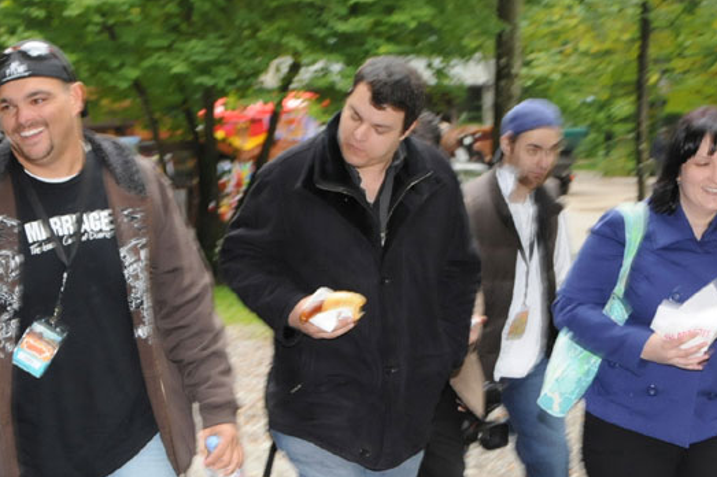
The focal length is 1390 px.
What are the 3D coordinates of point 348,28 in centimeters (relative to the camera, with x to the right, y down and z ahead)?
(-12, -267, 1758)

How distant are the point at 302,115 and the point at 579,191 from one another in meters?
26.0

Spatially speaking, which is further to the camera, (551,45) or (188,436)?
(551,45)

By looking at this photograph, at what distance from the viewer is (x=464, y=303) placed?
14.6 ft

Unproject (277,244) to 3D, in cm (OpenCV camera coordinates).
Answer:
(-25, 2, 433)

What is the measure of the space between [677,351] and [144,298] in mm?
1504

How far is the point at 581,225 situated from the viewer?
31.3 m

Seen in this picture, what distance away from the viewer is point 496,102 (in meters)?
20.2

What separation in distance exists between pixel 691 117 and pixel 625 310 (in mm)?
612

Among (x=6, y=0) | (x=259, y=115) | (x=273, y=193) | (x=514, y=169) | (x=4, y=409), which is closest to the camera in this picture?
(x=4, y=409)

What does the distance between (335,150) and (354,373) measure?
0.69m

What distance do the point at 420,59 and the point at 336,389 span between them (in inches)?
608

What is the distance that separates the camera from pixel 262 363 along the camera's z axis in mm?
13483

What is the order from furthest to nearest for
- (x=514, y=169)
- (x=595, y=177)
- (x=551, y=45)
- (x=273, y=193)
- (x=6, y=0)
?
(x=595, y=177), (x=551, y=45), (x=6, y=0), (x=514, y=169), (x=273, y=193)

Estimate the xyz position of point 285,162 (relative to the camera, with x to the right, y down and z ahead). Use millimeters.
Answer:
(-229, -239, 4356)

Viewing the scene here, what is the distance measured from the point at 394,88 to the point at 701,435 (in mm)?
1356

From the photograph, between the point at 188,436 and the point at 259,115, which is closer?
the point at 188,436

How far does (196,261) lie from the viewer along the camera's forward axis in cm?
405

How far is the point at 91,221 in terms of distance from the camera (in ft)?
12.4

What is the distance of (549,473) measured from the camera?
5614mm

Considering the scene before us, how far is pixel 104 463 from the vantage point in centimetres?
374

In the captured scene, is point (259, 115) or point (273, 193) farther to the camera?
point (259, 115)

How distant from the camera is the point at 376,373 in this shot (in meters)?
4.23
